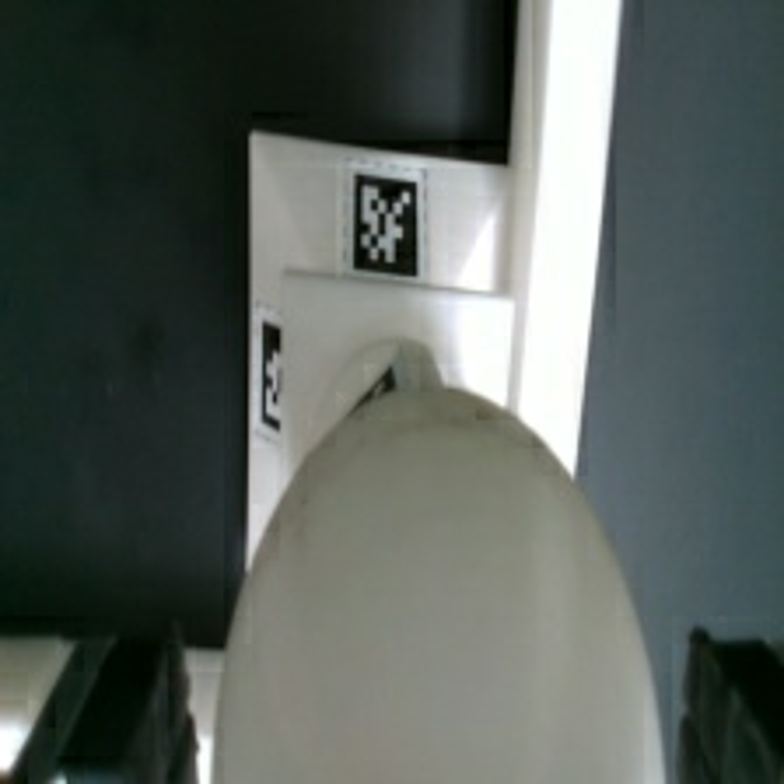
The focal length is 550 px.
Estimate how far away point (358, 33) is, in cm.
17.7
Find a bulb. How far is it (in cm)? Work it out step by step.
Position in the image: (421, 596)
Opposite edges: (246, 586), (624, 586)
Span in pixels = 624 - 246 = 378 px
Real span ≈ 4.8 cm
Depth = focal length × real span / span in pixels = 550 × 4.8 / 378 = 7.0 cm
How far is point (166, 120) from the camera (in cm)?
17.4
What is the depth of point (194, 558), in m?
0.20
